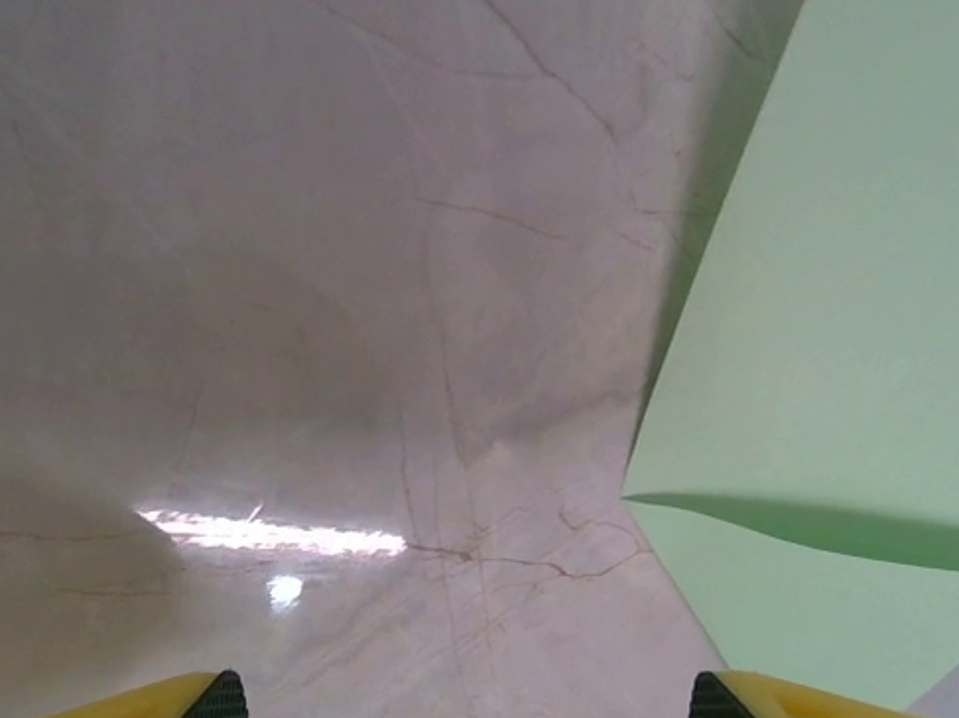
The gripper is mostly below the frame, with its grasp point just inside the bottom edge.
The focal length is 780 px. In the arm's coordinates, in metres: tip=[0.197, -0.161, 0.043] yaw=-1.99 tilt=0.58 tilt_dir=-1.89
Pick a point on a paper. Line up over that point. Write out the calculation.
Paper: at (875, 333)
Spot straight below the gripper: (358, 592)
Gap right in the picture ~ 0.096 m
Gap up in the picture ~ 0.028 m
Picture right, in the arm's axes = (cos(yaw), sin(yaw)) = (cos(-1.99), sin(-1.99)) = (-0.407, -0.913)
Picture up, in the arm's axes = (-sin(yaw), cos(yaw)) = (0.913, -0.407)
Move = gap right * picture right + gap up * picture up = 0.096 * (-0.407, -0.913) + 0.028 * (0.913, -0.407) = (-0.014, -0.099) m
New position = tip + move = (0.197, -0.161) + (-0.014, -0.099) = (0.183, -0.260) m
Length of the move = sqrt((-0.014)**2 + (-0.099)**2) = 0.100 m
Lined up before the move (within 0.02 m)? 0.100 >= 0.02, so no
